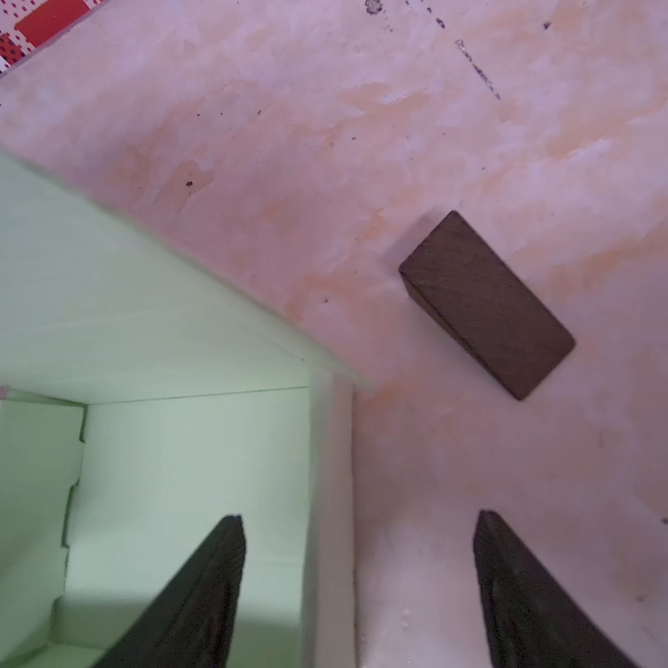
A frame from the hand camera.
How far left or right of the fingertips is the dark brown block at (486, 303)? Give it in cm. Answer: 5.0 cm right.
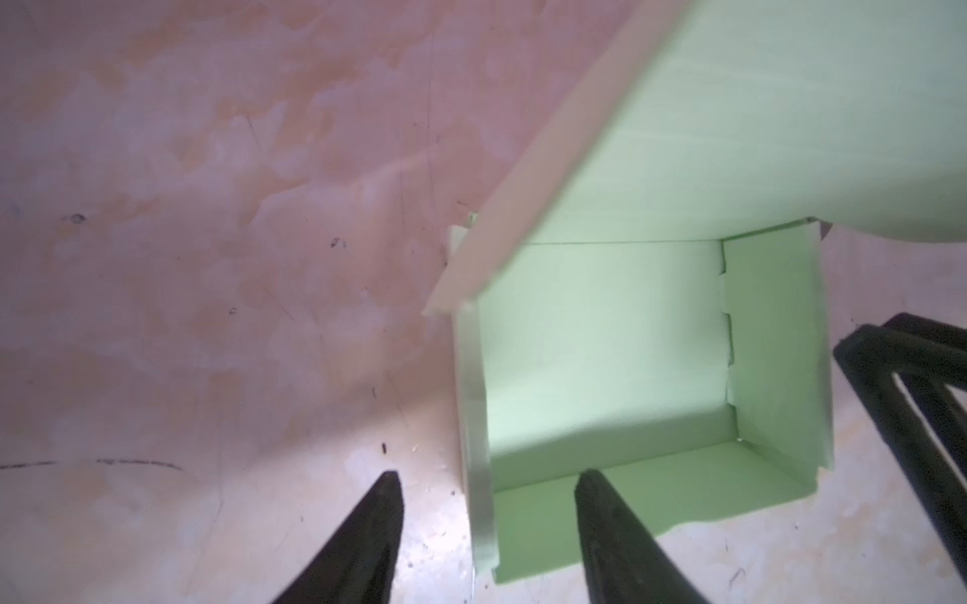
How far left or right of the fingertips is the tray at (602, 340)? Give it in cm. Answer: 5.5 cm right.
